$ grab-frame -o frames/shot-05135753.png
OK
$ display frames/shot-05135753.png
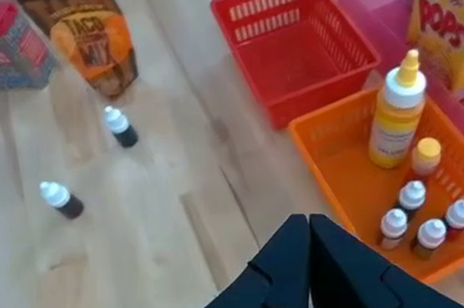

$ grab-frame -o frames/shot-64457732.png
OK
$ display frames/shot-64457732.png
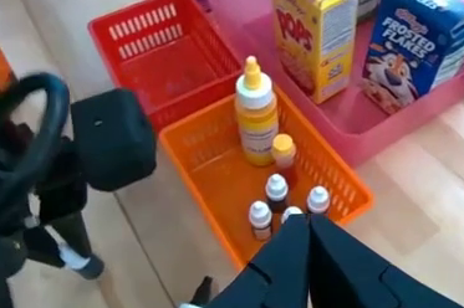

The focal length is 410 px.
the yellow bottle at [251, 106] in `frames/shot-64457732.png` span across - 33 mm
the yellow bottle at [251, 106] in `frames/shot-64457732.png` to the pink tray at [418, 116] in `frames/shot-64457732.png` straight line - 157 mm
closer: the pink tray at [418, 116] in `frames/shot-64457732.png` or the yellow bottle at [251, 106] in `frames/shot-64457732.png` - the yellow bottle
